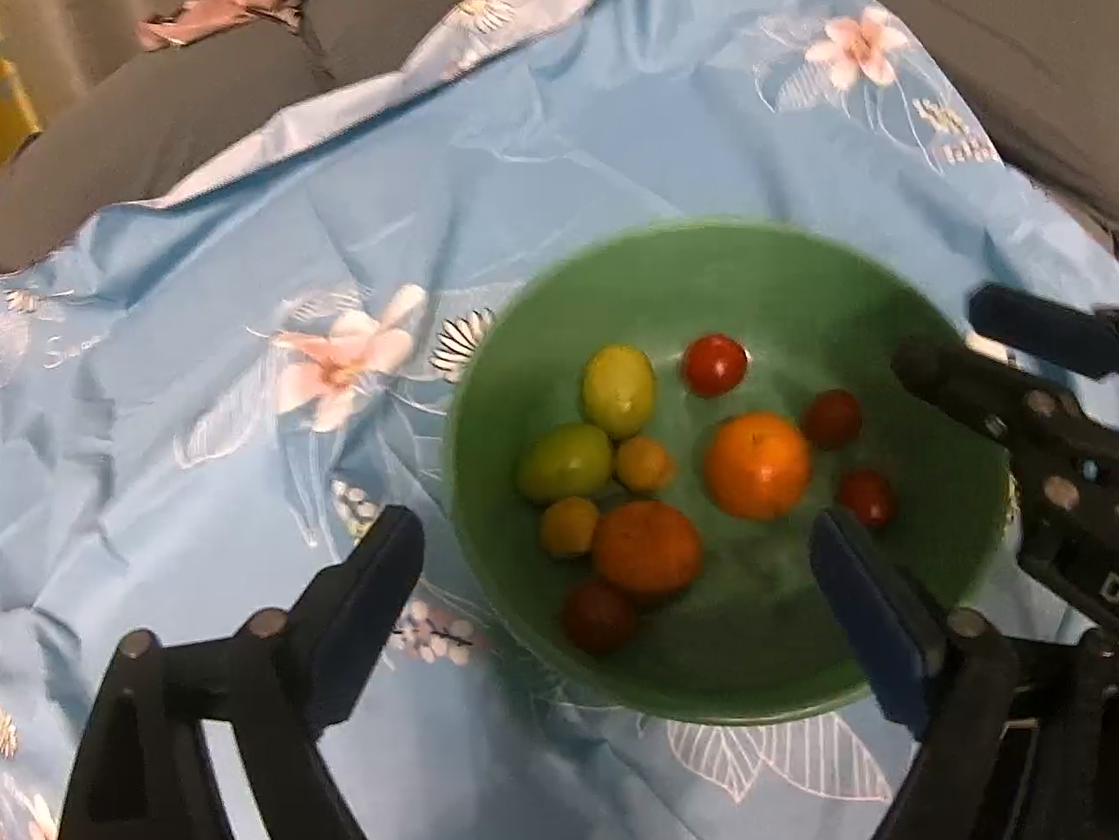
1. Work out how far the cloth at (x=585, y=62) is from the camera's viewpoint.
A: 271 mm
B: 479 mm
B
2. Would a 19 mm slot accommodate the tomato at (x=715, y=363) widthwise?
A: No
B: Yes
A
